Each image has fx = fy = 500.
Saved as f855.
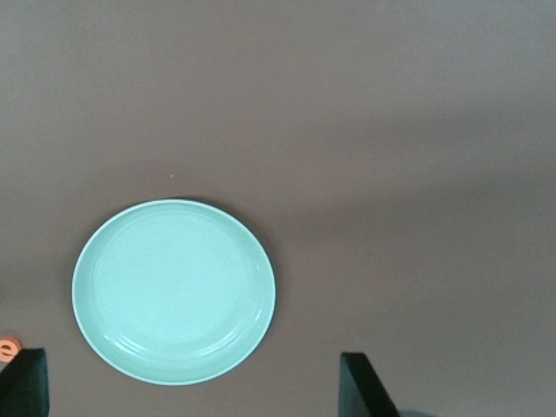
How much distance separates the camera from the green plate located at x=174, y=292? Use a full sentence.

The green plate located at x=174, y=292 appears at a camera distance of 50.8 centimeters.

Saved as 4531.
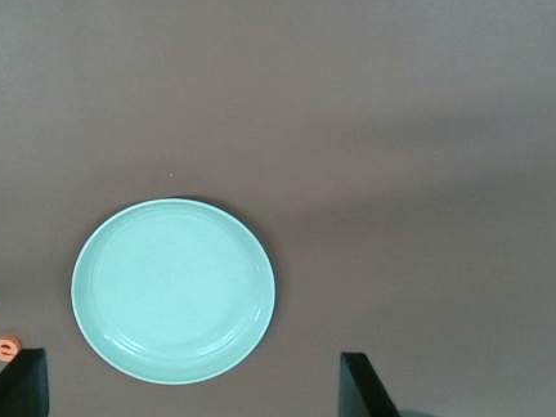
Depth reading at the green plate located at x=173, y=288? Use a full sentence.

The camera sees the green plate located at x=173, y=288 at a depth of 50.7 centimeters.

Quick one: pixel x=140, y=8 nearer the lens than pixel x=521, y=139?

Yes

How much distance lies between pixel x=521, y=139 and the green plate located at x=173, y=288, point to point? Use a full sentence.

A straight line from pixel x=521, y=139 to the green plate located at x=173, y=288 would be 37.8 centimeters long.

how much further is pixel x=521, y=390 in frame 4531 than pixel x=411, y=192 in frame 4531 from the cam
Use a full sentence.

The difference in camera distance, pixel x=521, y=390 in frame 4531 minus pixel x=411, y=192 in frame 4531, is 8.4 centimeters.

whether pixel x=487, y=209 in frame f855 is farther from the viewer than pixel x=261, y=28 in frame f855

Yes

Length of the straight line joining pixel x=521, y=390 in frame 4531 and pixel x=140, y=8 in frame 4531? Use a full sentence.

Measured point to point, pixel x=521, y=390 in frame 4531 and pixel x=140, y=8 in frame 4531 are 57.3 centimeters apart.

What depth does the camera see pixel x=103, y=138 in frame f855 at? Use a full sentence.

From the lens, pixel x=103, y=138 in frame f855 is about 45.6 centimeters away.

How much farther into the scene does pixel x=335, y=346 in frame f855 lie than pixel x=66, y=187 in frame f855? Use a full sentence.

The distance from the camera to pixel x=335, y=346 in frame f855 exceeds that to pixel x=66, y=187 in frame f855 by 8.4 centimeters.

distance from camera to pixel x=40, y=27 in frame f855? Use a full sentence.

The distance between the camera and pixel x=40, y=27 in frame f855 comes out to 42.1 centimeters.

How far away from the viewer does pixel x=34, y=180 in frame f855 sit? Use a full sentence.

From the lens, pixel x=34, y=180 in frame f855 is about 45.9 centimeters away.

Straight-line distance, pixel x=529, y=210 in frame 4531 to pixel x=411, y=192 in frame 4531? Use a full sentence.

A straight line from pixel x=529, y=210 in frame 4531 to pixel x=411, y=192 in frame 4531 would be 12.7 centimeters long.

